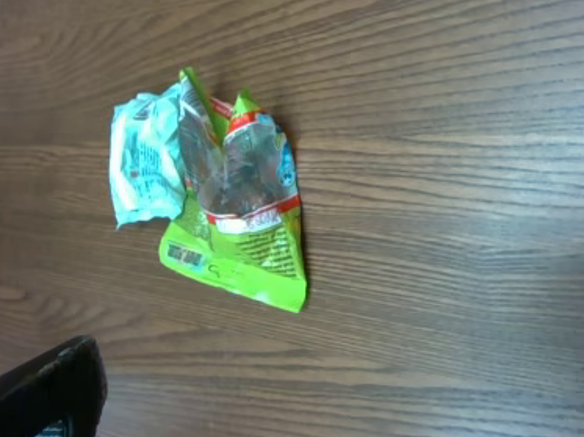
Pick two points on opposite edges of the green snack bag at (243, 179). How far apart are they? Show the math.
Physical span ≈ 15.2 cm
Edge pixels: (230, 289), (254, 101)
Span in the image = √((254 − 230)² + (289 − 101)²) = 190 px
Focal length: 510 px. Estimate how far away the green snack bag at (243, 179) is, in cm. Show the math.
Depth = focal length × physical span ÷ span in the image = 510 × 15.2 ÷ 190 = 40.8 cm
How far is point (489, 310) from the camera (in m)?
0.335
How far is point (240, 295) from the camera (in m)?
0.428
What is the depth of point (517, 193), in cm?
32.9
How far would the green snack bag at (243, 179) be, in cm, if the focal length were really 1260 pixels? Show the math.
Depth = focal length × physical span ÷ span in the image = 1260 × 15.2 ÷ 190 = 100.8 cm
